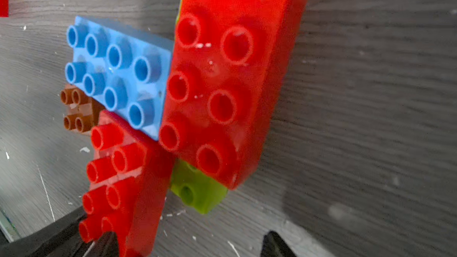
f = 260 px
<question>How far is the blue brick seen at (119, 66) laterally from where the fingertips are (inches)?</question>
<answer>left 1.1 inches</answer>
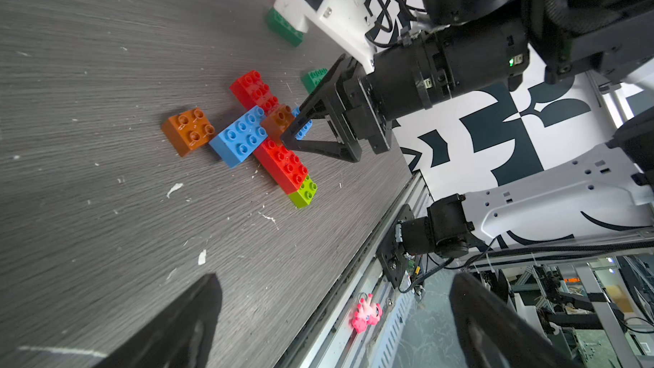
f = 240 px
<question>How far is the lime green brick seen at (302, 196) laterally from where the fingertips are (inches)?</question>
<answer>left 1.4 inches</answer>
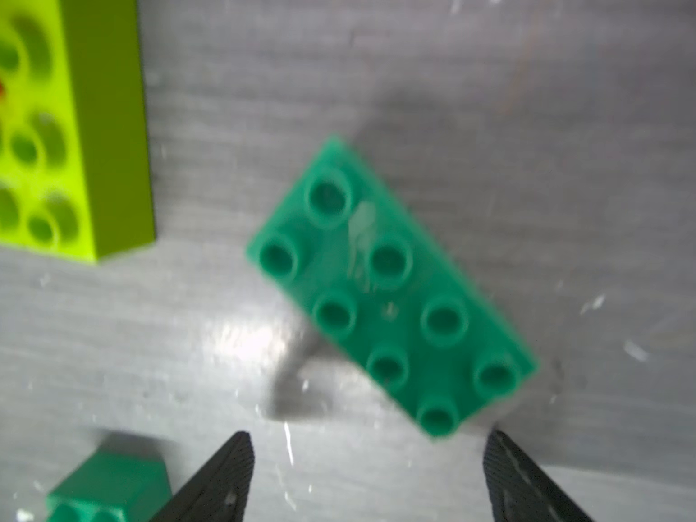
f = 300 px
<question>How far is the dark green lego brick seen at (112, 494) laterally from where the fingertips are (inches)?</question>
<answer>left 3.7 inches</answer>
